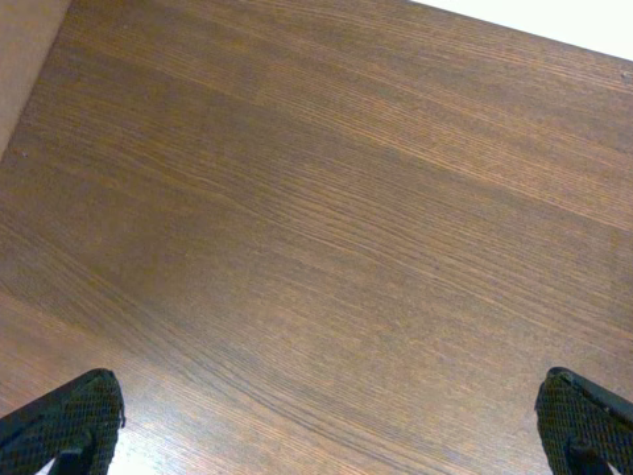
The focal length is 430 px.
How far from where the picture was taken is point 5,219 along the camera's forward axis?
47.3 cm

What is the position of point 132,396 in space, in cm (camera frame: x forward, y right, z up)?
(42.4, -18.0, -15.6)

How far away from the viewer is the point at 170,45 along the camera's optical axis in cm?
45.9

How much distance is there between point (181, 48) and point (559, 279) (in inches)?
17.17

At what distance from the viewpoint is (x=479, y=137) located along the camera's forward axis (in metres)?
0.39

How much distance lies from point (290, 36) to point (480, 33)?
18.6 centimetres

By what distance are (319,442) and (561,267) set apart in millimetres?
266

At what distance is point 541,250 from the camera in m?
0.37

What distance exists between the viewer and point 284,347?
401mm

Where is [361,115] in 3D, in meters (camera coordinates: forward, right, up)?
(0.412, 0.044, 0.118)

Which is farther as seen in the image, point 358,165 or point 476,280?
point 358,165

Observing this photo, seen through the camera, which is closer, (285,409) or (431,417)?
(431,417)

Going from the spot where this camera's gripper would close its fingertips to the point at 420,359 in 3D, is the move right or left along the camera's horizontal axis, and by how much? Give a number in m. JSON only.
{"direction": "right", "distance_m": 0.089}

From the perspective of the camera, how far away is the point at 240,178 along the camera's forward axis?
42.8 centimetres

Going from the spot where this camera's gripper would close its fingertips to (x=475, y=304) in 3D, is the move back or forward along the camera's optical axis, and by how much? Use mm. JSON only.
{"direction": "forward", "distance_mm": 280}

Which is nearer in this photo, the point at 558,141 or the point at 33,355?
the point at 558,141

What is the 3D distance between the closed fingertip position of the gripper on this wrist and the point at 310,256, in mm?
312

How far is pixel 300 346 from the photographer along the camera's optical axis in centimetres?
39.9

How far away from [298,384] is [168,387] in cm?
12.9

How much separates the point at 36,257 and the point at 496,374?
472mm

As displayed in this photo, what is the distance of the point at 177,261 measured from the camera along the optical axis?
43.0 centimetres

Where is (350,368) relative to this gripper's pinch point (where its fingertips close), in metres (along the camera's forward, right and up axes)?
(0.293, 0.028, -0.085)

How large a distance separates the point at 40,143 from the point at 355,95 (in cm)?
34.5

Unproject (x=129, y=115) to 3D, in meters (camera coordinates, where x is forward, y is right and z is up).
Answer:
(0.458, -0.196, 0.129)

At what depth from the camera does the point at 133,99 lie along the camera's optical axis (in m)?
0.46
